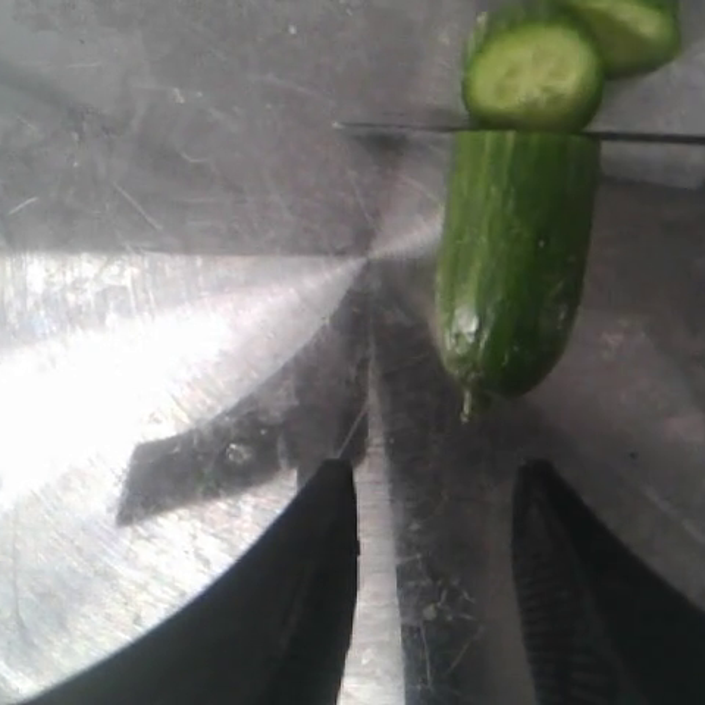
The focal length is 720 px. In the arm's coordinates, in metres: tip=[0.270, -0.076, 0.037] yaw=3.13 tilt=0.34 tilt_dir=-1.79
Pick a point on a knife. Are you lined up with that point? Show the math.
Knife: at (359, 128)
Where the gripper would land: (428, 483)
Error right in the picture ≈ -0.013 m
Error up in the picture ≈ 0.067 m
Picture right, in the arm's axes = (cos(yaw), sin(yaw)) = (cos(3.13), sin(3.13)) = (-1.000, 0.012)
Picture up, in the arm's axes = (-sin(yaw), cos(yaw)) = (-0.012, -1.000)
Move = error right × picture right + error up × picture up = -0.013 × (-1.000, 0.012) + 0.067 × (-0.012, -1.000) = (0.012, -0.067) m
New position = tip + move = (0.270, -0.076) + (0.012, -0.067) = (0.282, -0.143) m
Distance to move = √(0.012² + (-0.067)²) = 0.068 m
Lined up (within 0.02 m)? 0.068 ≥ 0.02, so no
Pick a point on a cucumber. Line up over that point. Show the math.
Cucumber: at (522, 187)
Where the gripper would land: (428, 483)
Error right in the picture ≈ 0.011 m
Error up in the picture ≈ 0.052 m
Picture right, in the arm's axes = (cos(yaw), sin(yaw)) = (cos(3.13), sin(3.13)) = (-1.000, 0.012)
Picture up, in the arm's axes = (-sin(yaw), cos(yaw)) = (-0.012, -1.000)
Move = error right × picture right + error up × picture up = 0.011 × (-1.000, 0.012) + 0.052 × (-0.012, -1.000) = (-0.012, -0.052) m
New position = tip + move = (0.270, -0.076) + (-0.012, -0.052) = (0.258, -0.128) m
Distance to move = √((-0.012)² + (-0.052)²) = 0.053 m
Lined up before moving (within 0.02 m)? 0.053 ≥ 0.02, so no
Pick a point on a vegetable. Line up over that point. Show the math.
Vegetable: at (636, 33)
Where the gripper would land: (428, 483)
Error right in the picture ≈ 0.033 m
Error up in the picture ≈ 0.079 m
Picture right, in the arm's axes = (cos(yaw), sin(yaw)) = (cos(3.13), sin(3.13)) = (-1.000, 0.012)
Picture up, in the arm's axes = (-sin(yaw), cos(yaw)) = (-0.012, -1.000)
Move = error right × picture right + error up × picture up = 0.033 × (-1.000, 0.012) + 0.079 × (-0.012, -1.000) = (-0.034, -0.079) m
New position = tip + move = (0.270, -0.076) + (-0.034, -0.079) = (0.236, -0.155) m
Distance to move = √((-0.034)² + (-0.079)²) = 0.086 m
Lined up before moving (within 0.02 m)? 0.086 ≥ 0.02, so no
